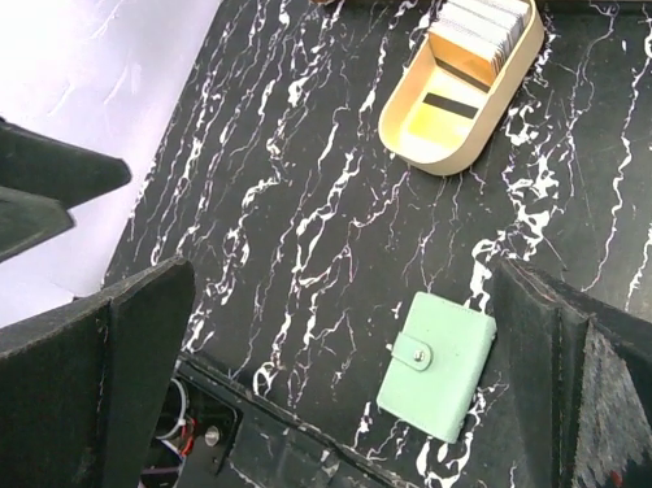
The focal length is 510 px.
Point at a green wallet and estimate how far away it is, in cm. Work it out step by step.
Pixel: (444, 340)
Edge pixels: (413, 425), (457, 306)
Size in the image = √((457 − 413)² + (425 − 306)²) = 127 px
True size ≈ 10.2 cm
Depth = focal length × true size ÷ size in the image = 510 × 10.2 ÷ 127 = 41.0 cm
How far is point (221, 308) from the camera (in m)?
0.60
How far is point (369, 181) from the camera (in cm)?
54.7
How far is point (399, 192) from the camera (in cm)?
52.1
